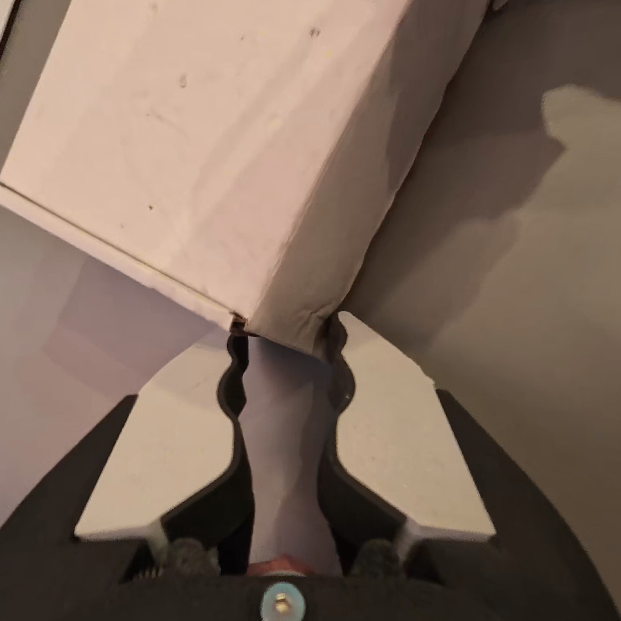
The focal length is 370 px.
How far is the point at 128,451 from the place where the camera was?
0.230ft

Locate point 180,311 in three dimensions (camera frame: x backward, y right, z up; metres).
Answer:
(-0.162, -0.060, -0.002)

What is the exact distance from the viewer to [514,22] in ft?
0.494

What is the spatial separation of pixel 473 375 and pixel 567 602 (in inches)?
3.47

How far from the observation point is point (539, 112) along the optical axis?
14.4cm

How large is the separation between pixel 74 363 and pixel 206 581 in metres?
0.160

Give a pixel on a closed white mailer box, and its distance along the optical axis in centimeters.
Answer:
(208, 104), 10.8 centimeters

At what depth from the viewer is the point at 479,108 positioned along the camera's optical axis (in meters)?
0.149

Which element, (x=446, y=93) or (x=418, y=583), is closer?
(x=418, y=583)

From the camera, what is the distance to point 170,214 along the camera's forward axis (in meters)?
0.106

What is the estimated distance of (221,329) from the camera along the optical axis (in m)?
0.116

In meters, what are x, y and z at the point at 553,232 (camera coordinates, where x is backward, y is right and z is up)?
(-0.137, 0.082, 0.025)

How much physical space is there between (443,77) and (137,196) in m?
0.111

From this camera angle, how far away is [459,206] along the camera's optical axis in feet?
0.475

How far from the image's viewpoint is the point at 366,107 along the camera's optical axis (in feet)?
0.341

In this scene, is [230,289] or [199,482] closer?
[199,482]
